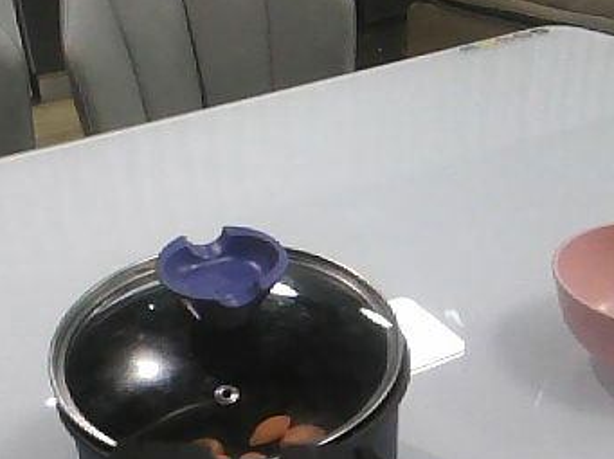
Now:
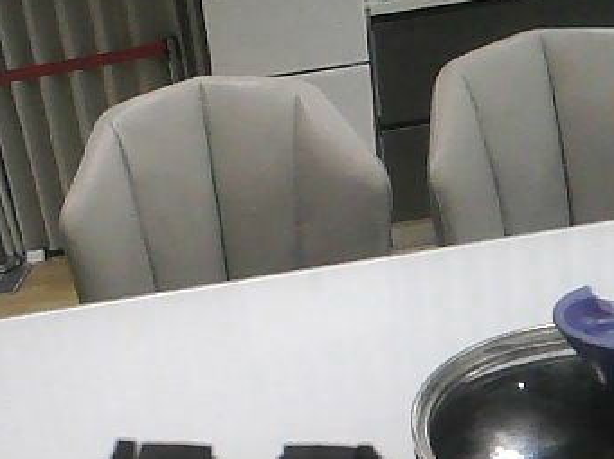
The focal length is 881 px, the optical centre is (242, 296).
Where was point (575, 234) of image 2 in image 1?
[193, 121]
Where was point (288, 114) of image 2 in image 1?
out of view
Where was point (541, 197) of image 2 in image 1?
[172, 65]
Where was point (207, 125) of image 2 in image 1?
out of view
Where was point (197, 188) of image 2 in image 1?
out of view
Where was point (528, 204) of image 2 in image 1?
[161, 73]
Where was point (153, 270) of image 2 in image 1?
out of view
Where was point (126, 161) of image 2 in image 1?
out of view
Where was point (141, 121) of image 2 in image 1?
out of view
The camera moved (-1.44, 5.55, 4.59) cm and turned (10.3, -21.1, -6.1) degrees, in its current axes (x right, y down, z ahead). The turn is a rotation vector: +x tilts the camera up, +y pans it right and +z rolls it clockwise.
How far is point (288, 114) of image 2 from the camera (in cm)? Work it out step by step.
Same point in image 1: out of view, so can't triangulate
Estimated depth ~ 130.2 cm
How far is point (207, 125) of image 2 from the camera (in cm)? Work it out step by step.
Same point in image 1: out of view, so can't triangulate
Estimated depth ~ 133.2 cm
